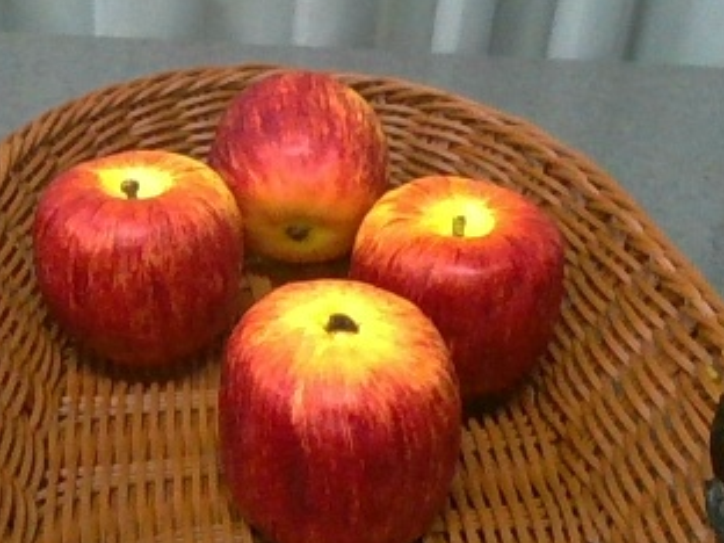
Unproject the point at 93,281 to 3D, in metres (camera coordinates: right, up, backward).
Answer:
(-0.083, -0.003, -0.279)

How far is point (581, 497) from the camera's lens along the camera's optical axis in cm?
29.3

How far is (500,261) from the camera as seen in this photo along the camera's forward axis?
28.8 cm

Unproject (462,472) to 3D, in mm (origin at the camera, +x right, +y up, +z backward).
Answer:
(30, -62, -298)

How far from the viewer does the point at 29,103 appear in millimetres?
519

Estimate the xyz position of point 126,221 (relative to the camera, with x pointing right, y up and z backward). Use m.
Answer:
(-0.073, 0.015, -0.280)

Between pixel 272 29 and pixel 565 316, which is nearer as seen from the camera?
pixel 565 316

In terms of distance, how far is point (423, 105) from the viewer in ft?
1.325

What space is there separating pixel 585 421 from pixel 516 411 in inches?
0.94

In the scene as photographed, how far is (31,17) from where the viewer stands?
2.185ft

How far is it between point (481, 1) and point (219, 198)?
40.6 centimetres

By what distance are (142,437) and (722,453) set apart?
0.219m

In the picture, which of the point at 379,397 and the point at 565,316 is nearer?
the point at 379,397

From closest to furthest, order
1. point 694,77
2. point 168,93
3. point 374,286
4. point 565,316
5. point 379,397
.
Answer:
point 379,397 < point 374,286 < point 565,316 < point 168,93 < point 694,77

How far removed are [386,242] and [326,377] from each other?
0.072 m

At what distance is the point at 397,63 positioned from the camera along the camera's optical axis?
0.634m

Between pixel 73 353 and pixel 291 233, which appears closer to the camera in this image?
pixel 73 353

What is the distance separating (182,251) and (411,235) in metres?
0.072

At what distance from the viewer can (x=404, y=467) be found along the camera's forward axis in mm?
240

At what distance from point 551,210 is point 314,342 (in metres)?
0.148

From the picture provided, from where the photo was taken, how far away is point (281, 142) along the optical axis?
333mm

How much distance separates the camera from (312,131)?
33.5 centimetres

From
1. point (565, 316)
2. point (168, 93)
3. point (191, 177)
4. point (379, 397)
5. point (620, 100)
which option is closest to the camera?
point (379, 397)
